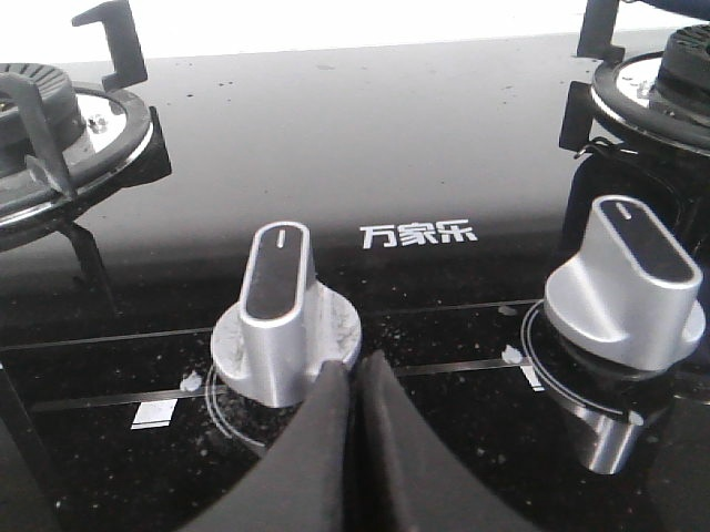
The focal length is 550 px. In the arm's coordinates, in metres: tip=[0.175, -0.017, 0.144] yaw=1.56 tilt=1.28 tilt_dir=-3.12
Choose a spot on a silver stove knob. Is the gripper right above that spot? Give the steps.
Silver stove knob: at (282, 317)
Spot straight below the gripper: (361, 500)
Gap right in the picture ≈ -0.018 m
Gap up in the picture ≈ 0.024 m
Picture right, in the arm's axes = (cos(yaw), sin(yaw)) = (cos(1.56), sin(1.56)) = (0.011, 1.000)
Picture up, in the arm's axes = (-sin(yaw), cos(yaw)) = (-1.000, 0.011)
Move = gap right × picture right + gap up × picture up = -0.018 × (0.011, 1.000) + 0.024 × (-1.000, 0.011) = (-0.024, -0.018) m
New position = tip + move = (0.175, -0.017) + (-0.024, -0.018) = (0.151, -0.035) m
Length of the move = √((-0.024)² + (-0.018)²) = 0.030 m
Lined up (within 0.02 m)? 0.030 ≥ 0.02, so no
